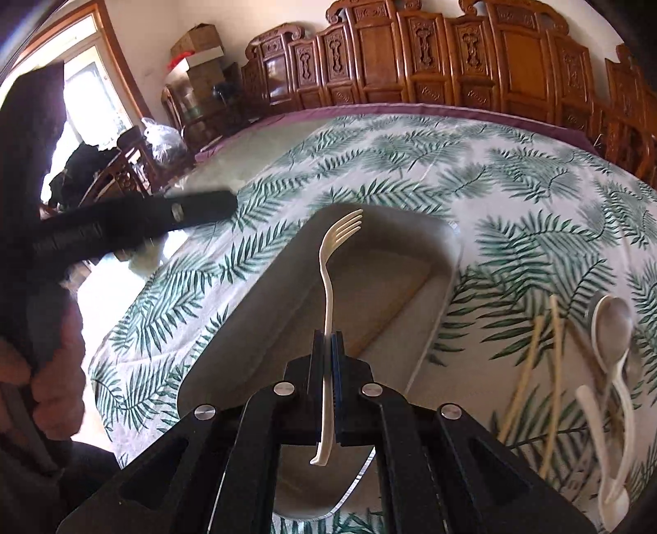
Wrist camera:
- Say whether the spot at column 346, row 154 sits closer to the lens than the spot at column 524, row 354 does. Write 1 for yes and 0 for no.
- 0
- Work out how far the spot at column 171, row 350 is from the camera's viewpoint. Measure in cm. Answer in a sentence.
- The camera is 22.7 centimeters from the spot at column 171, row 350.
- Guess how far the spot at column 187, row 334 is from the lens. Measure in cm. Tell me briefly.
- 23.5 centimeters or so.
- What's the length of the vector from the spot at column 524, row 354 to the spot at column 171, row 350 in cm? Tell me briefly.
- Looks like 32.6 centimeters.
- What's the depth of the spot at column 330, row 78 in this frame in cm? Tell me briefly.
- Close to 108.5 centimeters.
